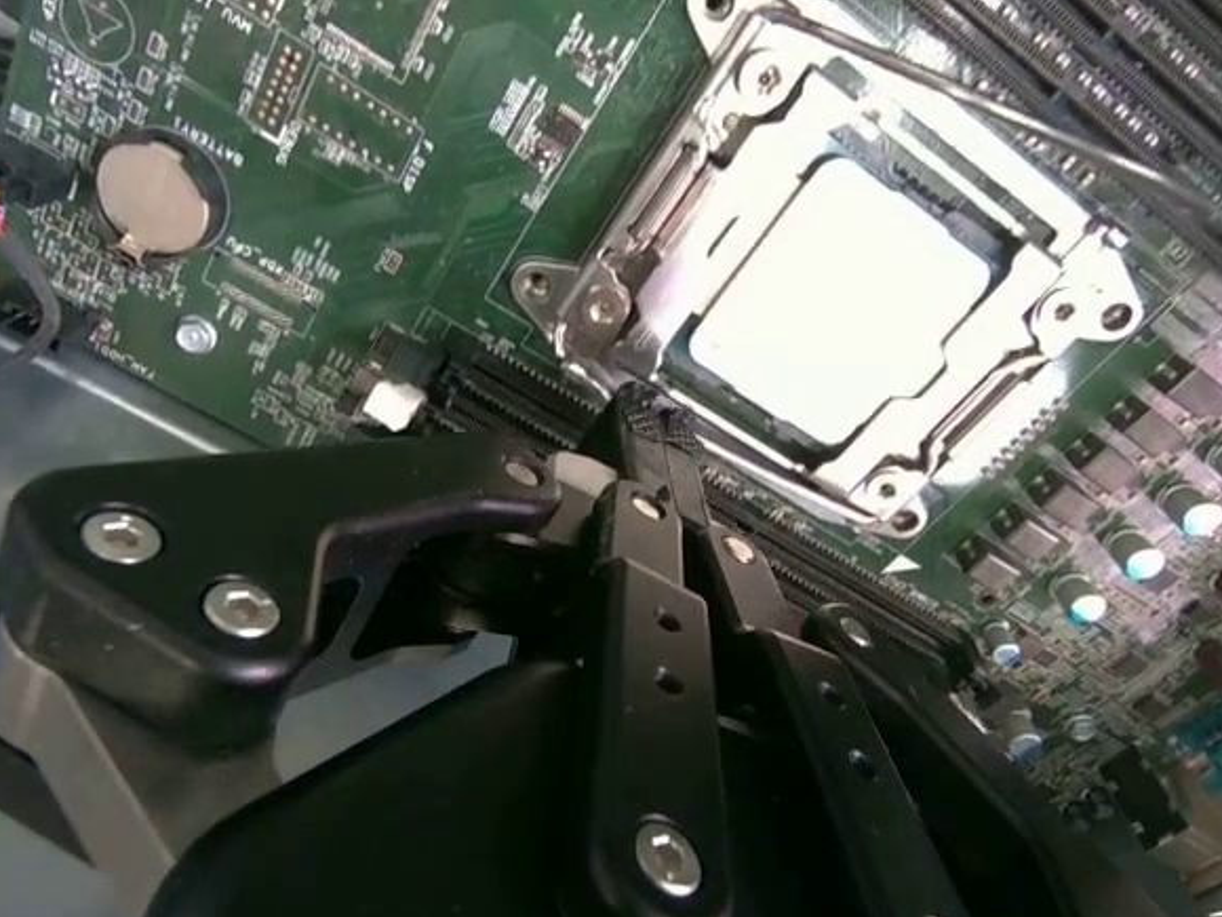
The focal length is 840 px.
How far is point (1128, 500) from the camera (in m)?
0.176
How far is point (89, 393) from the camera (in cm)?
16.6
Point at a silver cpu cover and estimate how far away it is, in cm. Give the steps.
Position in the image: (902, 336)
Edge pixels: (725, 455), (953, 103)
Apparent size = √((953 − 725)² + (455 − 103)²) = 419 px
Real size ≈ 7.4 cm
Distance from the camera = focal length × real size / apparent size = 840 × 7.4 / 419 = 14.8 cm
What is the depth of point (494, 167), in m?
0.147
